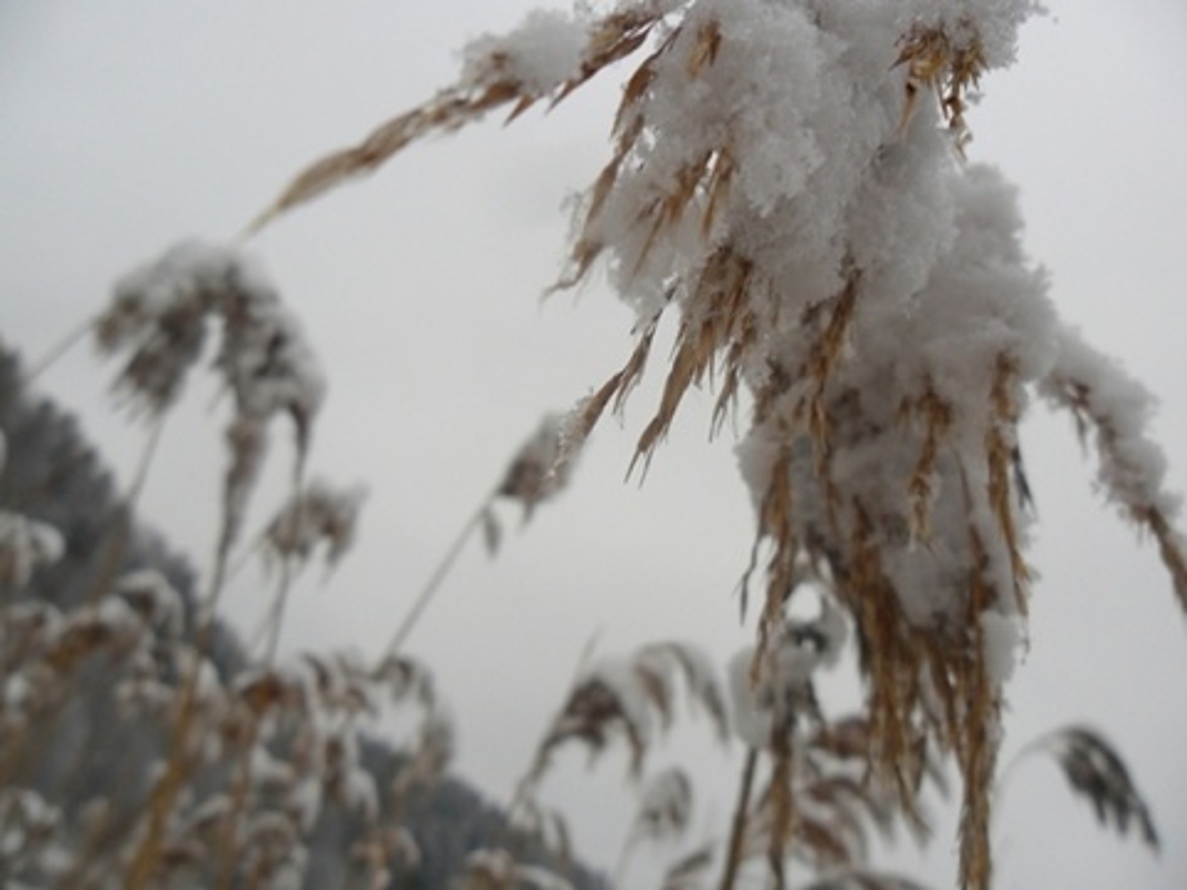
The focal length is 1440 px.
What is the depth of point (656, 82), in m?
0.346
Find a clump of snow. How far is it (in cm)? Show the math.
Position in the image: (530, 53)
Edge pixels: (463, 67), (587, 40)
Apparent span = √((587 - 463)² + (67 - 40)²) = 127 px
Physical span ≈ 3.0 cm
Distance = focal length × physical span / apparent span = 1440 × 3.0 / 127 = 34.0 cm
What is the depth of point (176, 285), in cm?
90.9
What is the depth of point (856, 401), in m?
0.492
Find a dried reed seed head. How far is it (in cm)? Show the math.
Position in the image: (545, 461)
Edge pixels: (515, 500), (579, 409)
Apparent span = √((579 - 515)² + (500 - 409)²) = 111 px
Physical span ≈ 11.7 cm
Distance = focal length × physical span / apparent span = 1440 × 11.7 / 111 = 151.8 cm
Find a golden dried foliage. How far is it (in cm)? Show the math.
Position in the image: (940, 75)
Edge pixels: (935, 28), (958, 149)
Apparent span = √((958 - 935)² + (149 - 28)²) = 123 px
Physical span ≈ 3.0 cm
Distance = focal length × physical span / apparent span = 1440 × 3.0 / 123 = 35.1 cm
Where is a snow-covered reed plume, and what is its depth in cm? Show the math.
Position in the image: (243, 357)
Edge pixels: (157, 258), (297, 473)
Apparent span = √((297 - 157)² + (473 - 258)²) = 257 px
Physical span ≈ 16.3 cm
Distance = focal length × physical span / apparent span = 1440 × 16.3 / 257 = 91.3 cm
